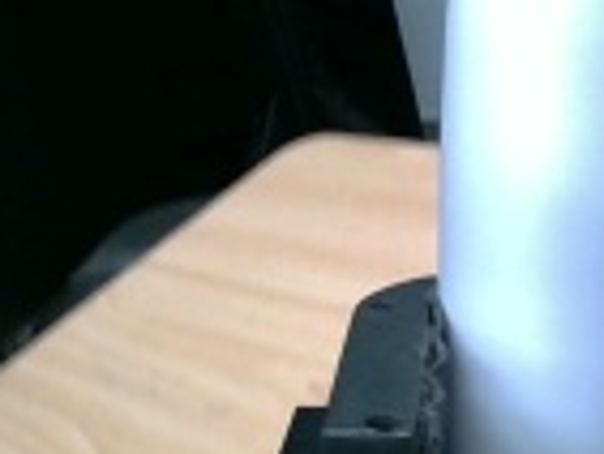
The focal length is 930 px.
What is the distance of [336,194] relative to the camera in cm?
49.6

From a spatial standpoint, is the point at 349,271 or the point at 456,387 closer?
the point at 456,387

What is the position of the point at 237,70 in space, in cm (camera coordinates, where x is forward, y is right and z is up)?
(124.5, -7.6, 19.8)

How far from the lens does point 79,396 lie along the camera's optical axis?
1.371 ft

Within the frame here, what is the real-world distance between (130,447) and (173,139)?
0.841 metres

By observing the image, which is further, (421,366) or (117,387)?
(117,387)

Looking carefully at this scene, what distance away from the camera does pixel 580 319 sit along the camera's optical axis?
8.4 cm

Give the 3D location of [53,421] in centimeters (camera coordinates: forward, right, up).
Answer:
(40.8, -10.2, -8.2)

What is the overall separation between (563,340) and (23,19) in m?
1.009

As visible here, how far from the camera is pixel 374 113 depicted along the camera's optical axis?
56.26 inches

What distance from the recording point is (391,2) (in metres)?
1.397

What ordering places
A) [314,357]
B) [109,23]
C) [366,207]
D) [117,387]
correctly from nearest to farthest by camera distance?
[314,357] < [117,387] < [366,207] < [109,23]

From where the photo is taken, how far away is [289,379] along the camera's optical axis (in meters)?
0.378

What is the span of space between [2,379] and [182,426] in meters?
0.115

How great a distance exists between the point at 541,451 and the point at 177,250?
0.423 metres

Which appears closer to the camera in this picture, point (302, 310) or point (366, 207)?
point (302, 310)

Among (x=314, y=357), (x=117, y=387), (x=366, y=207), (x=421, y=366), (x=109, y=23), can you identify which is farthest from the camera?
(x=109, y=23)

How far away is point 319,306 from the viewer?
1.359 ft

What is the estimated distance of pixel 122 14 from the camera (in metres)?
1.111

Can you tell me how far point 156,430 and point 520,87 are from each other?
318mm

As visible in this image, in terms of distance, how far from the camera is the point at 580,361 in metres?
0.084

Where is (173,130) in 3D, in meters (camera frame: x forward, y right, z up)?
(1.189, -0.149, 0.115)
